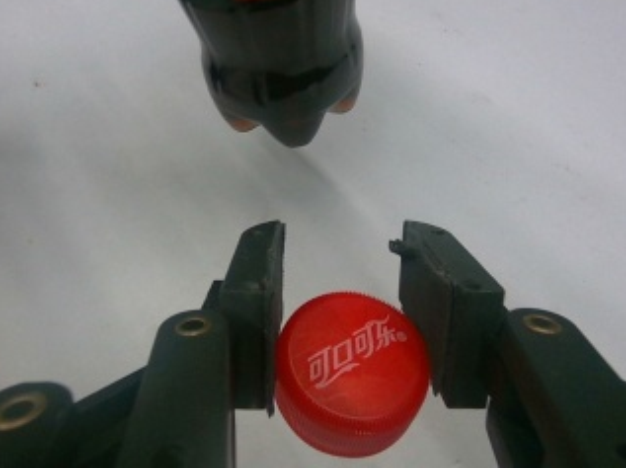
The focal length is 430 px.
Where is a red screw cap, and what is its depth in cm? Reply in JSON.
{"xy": [352, 374], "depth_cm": 7.6}
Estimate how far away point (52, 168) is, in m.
0.255
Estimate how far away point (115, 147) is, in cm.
25.6
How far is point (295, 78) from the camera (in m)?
0.134
